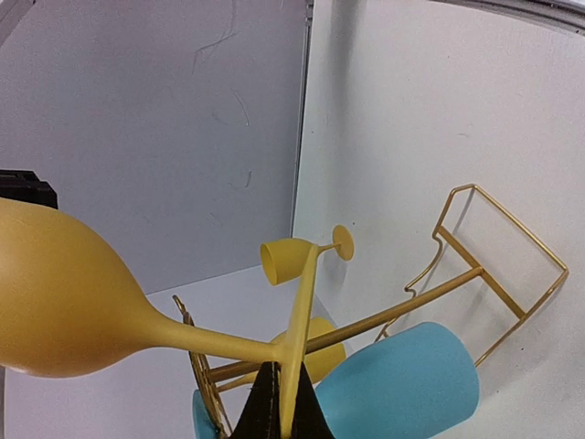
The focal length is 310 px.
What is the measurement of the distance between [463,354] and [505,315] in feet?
0.695

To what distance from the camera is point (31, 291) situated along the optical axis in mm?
74

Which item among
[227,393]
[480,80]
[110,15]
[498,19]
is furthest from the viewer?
[227,393]

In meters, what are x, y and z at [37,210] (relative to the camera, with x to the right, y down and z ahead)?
(-0.088, -0.001, 0.087)

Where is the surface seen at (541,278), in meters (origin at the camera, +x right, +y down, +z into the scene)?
(0.277, 0.069, 0.251)

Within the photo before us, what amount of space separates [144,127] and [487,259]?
63.6cm

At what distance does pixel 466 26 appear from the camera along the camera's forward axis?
26.4cm

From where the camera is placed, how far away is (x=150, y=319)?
0.310ft

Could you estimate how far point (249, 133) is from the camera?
690mm

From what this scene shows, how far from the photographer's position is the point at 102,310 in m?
0.086

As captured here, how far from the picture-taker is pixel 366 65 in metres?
0.439

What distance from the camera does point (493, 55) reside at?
0.249 m

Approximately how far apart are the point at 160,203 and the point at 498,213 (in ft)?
2.173

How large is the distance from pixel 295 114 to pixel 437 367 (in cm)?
64.5

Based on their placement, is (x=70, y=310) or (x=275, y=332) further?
(x=275, y=332)

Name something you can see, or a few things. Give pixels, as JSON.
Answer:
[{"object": "yellow wine glass", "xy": [55, 302]}]

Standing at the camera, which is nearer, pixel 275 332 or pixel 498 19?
pixel 498 19

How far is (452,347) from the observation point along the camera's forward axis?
0.548ft
